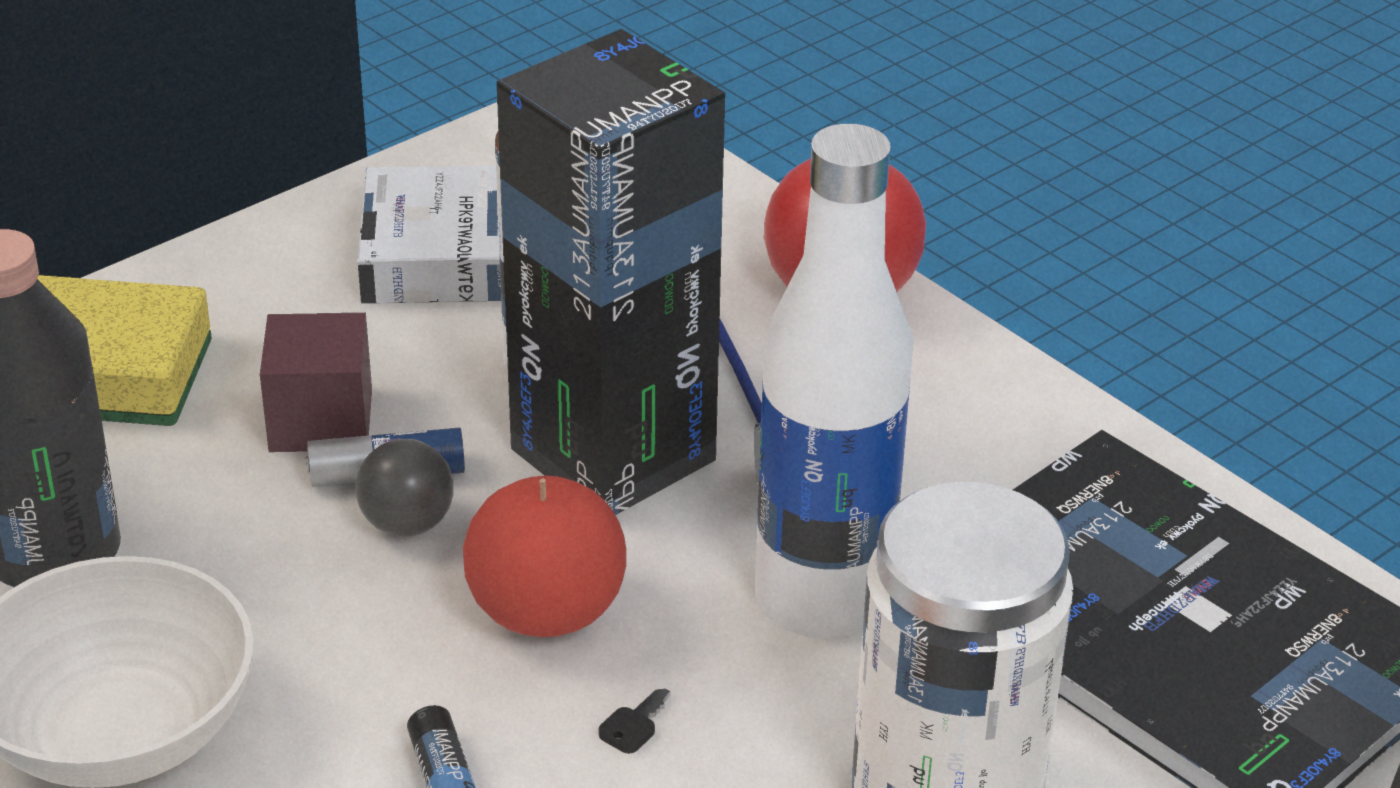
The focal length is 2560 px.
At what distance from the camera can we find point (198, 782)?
102.3 centimetres

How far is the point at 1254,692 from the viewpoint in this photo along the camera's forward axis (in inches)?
41.42

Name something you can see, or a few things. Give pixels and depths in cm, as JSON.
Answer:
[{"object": "box", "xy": [429, 235], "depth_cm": 127.8}]

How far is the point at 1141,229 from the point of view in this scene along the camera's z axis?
2.526 m

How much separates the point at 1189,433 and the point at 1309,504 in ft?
0.428

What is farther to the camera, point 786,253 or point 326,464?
point 786,253

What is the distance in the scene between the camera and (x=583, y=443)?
1134 mm

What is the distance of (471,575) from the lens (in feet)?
3.502

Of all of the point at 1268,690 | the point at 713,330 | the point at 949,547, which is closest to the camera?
the point at 949,547

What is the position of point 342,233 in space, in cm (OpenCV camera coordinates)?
(-18.5, -8.3, 132.5)

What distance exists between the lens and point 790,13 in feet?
9.342

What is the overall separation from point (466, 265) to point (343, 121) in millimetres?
482

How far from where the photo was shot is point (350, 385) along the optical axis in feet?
3.818

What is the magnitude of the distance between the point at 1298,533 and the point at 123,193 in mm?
812

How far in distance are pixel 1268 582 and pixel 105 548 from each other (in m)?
0.506

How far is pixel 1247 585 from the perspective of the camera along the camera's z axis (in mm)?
1103

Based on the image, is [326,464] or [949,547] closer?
[949,547]

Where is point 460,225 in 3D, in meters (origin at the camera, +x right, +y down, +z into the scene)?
(-0.120, -0.085, 1.285)
